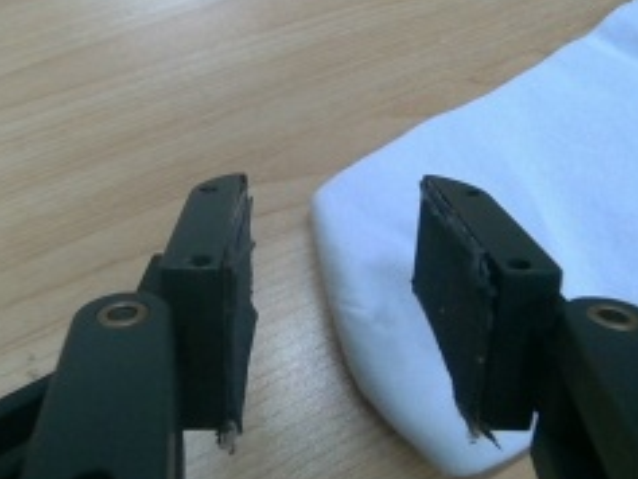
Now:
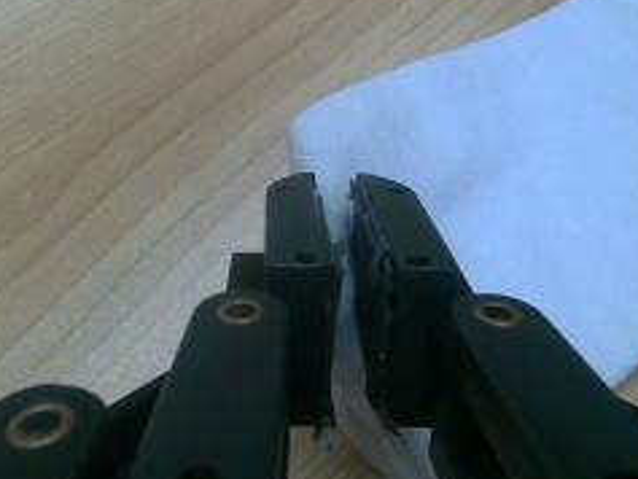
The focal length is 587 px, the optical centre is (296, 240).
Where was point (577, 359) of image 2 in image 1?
on the gripper
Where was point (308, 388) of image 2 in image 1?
on the gripper
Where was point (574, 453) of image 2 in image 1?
on the gripper
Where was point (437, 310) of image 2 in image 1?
on the gripper
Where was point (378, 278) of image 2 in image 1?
on the gripper
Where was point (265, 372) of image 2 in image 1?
on the gripper
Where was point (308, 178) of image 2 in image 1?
on the gripper
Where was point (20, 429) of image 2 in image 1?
on the gripper
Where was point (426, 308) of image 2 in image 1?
on the gripper
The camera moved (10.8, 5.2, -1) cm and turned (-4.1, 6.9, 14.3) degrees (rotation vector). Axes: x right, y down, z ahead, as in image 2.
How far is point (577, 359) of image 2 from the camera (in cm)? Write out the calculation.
In image 1: it moves with the camera, so can't triangulate
Estimated depth ~ 6.6 cm
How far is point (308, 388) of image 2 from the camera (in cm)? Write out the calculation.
In image 1: it moves with the camera, so can't triangulate
Estimated depth ~ 8.3 cm
